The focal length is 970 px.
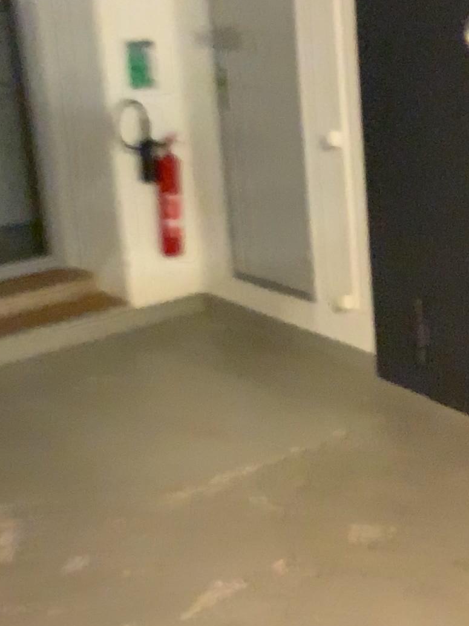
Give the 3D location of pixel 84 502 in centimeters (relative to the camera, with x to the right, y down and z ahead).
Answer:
(-55, 69, 360)

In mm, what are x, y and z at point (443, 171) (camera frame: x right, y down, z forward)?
(860, -586, 4033)

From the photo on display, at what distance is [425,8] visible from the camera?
3.91 m

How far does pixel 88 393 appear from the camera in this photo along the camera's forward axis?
4.74 metres

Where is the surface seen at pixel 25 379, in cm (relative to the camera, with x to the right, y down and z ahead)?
(-107, 34, 497)

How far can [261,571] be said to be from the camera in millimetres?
3062

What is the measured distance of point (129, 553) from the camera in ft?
10.5

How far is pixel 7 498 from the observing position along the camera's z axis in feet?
12.0

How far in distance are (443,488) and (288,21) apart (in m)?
2.45

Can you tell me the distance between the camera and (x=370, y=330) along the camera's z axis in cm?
472

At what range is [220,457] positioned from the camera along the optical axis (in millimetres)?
3926

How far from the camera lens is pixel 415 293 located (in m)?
4.36

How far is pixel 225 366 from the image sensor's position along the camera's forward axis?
4.97 m
